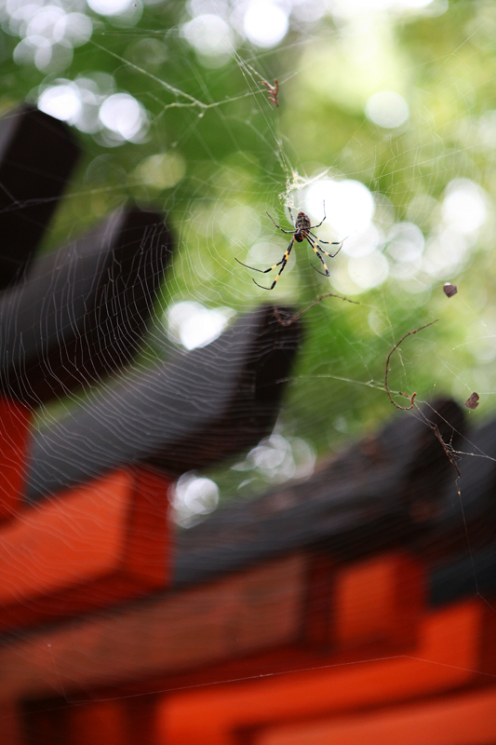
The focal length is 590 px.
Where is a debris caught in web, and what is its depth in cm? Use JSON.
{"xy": [387, 370], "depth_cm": 45.7}
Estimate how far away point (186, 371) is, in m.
0.486
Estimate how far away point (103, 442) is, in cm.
51.4
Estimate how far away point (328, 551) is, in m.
0.564
